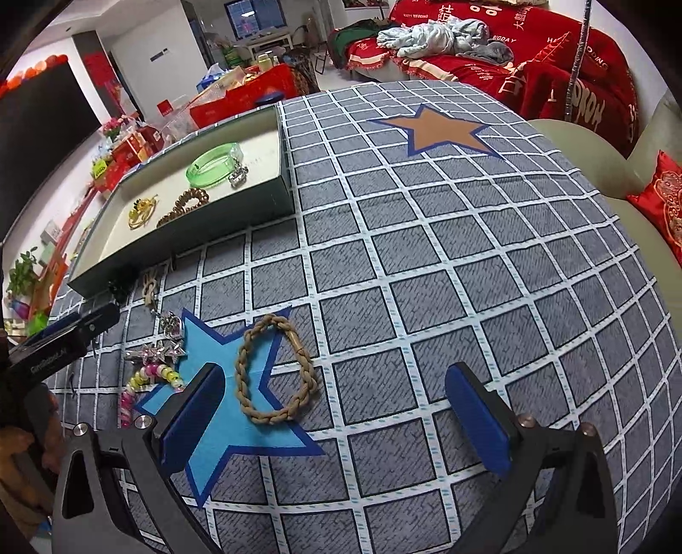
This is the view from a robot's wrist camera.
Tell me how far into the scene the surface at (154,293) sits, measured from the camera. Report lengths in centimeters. ~18.9 cm
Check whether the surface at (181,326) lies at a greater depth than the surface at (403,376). yep
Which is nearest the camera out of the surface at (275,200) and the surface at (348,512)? the surface at (348,512)
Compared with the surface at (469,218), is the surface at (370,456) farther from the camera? nope
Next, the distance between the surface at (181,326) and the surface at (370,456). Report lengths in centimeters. ~14.4 cm
